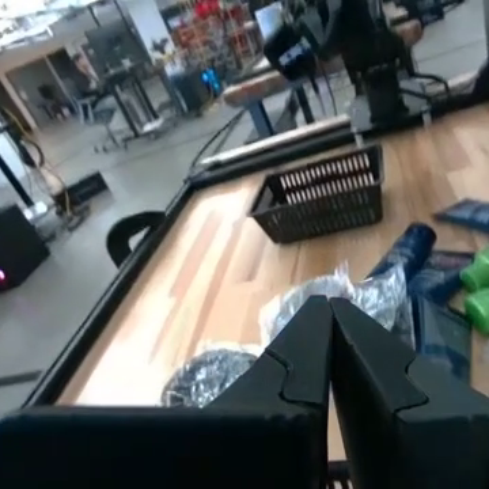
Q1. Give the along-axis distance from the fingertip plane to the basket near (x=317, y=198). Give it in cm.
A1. It's 35.8 centimeters.

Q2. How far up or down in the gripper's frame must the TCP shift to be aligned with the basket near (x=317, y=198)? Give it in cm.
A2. Move 5.4 centimeters down.

